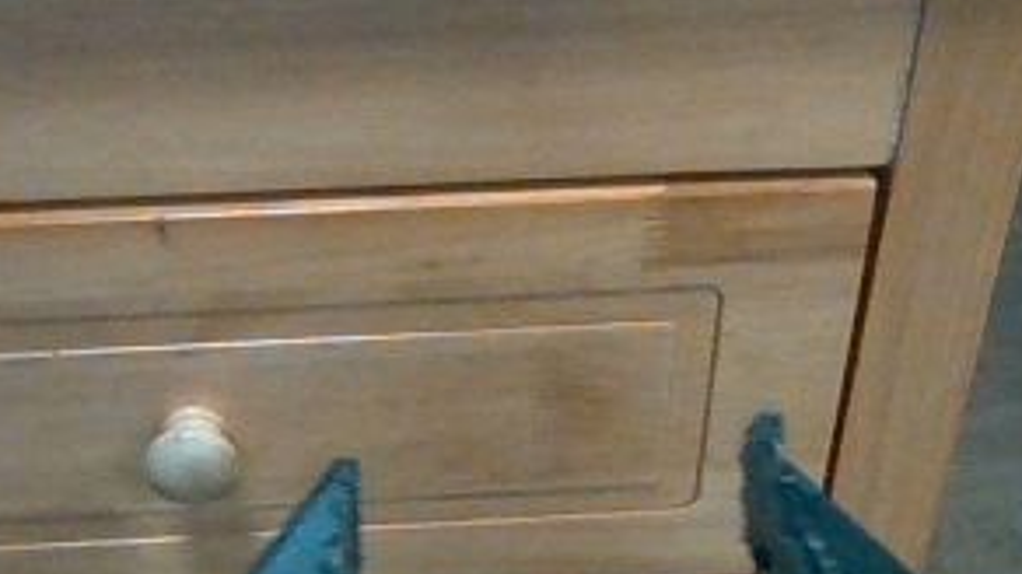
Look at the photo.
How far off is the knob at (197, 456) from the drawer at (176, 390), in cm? About 1.9 centimeters.
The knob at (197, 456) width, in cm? About 2.3 centimeters.
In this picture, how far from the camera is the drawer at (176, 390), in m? About 0.382 meters.
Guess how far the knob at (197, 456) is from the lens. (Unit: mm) About 377 millimeters.
